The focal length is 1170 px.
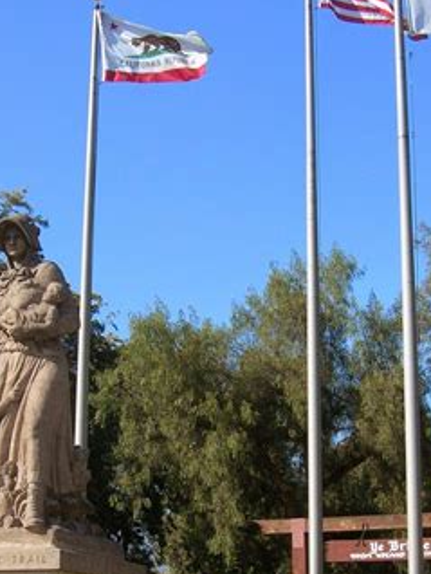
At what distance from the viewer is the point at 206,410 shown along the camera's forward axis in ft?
118

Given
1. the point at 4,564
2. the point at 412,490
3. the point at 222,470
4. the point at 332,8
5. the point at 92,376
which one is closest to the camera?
the point at 4,564

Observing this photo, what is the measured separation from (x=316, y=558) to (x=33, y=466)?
8.16 metres

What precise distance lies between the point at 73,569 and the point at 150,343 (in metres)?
28.2

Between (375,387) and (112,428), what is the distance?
32.9 feet

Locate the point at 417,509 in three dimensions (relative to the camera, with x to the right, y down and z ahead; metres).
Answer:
(2.60, 2.86, 14.93)

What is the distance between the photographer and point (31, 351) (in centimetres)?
1061

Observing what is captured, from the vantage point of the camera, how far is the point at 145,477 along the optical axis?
36962mm

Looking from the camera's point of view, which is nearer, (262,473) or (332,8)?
(332,8)

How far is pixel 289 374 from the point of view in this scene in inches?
1467

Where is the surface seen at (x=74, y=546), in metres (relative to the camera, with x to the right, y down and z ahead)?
(-1.19, 2.19, 9.74)

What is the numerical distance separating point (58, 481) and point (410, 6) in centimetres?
967

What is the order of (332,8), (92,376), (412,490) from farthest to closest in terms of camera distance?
(92,376), (332,8), (412,490)

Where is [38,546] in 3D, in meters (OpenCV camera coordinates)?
(-1.45, 2.12, 9.43)

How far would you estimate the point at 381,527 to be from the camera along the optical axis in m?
25.2

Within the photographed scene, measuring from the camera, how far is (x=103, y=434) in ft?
135

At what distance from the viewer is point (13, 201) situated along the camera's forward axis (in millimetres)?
41750

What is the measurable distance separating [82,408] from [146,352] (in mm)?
21288

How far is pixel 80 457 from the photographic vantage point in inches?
427

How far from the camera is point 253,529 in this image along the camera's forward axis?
36510mm

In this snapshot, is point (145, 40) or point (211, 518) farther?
point (211, 518)

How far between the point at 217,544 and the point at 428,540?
11.2 m

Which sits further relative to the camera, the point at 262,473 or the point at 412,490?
the point at 262,473
